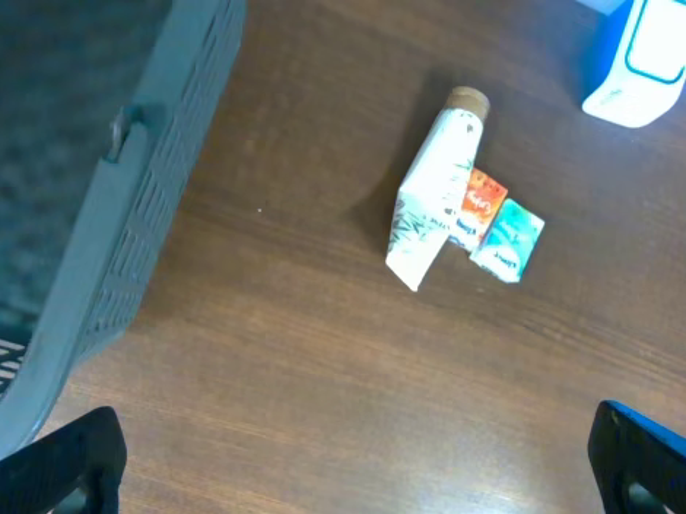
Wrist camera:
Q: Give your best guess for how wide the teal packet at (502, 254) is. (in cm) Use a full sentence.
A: To fit around the teal packet at (502, 254), the fingers should spread 5.2 cm.
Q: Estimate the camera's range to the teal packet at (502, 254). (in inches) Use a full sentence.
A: The teal packet at (502, 254) sits 19.2 in from the camera.
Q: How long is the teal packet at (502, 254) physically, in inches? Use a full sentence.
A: In real life, the teal packet at (502, 254) is about 3.0 in long.
